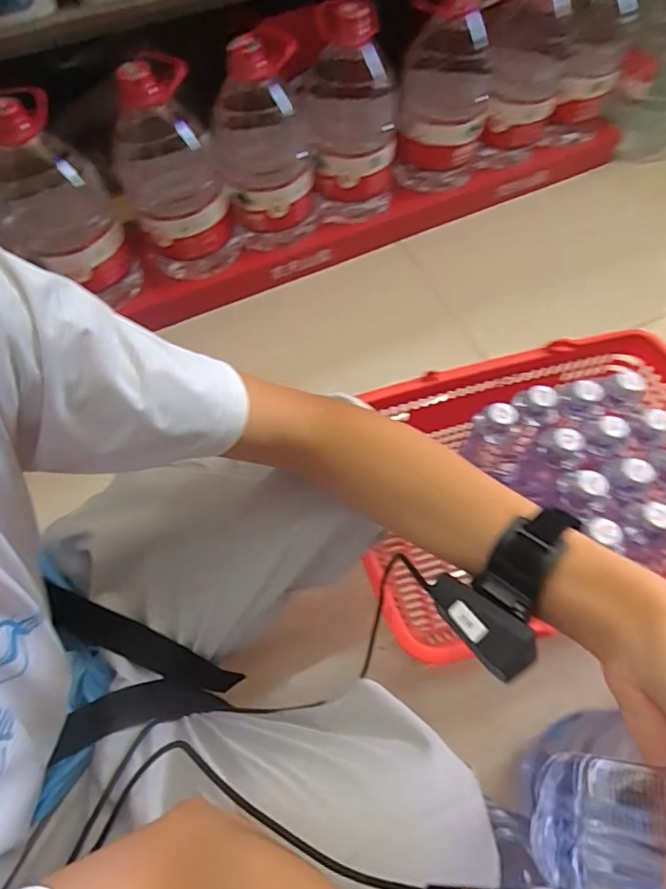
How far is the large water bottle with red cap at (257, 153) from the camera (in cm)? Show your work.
Edge pixels: (246, 32), (275, 247)
Actual span ≈ 37.8 cm
Span in the image = √((275 - 246)² + (247 - 32)²) = 217 px
Focal length ≈ 540 px
Distance from the camera = focal length × actual span / span in the image = 540 × 37.8 / 217 = 94.1 cm
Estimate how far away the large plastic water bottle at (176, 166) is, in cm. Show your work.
Edge pixels: (131, 59), (202, 278)
Actual span ≈ 38.8 cm
Span in the image = √((202 - 131)² + (278 - 59)²) = 230 px
Distance from the camera = focal length × actual span / span in the image = 540 × 38.8 / 230 = 91.1 cm
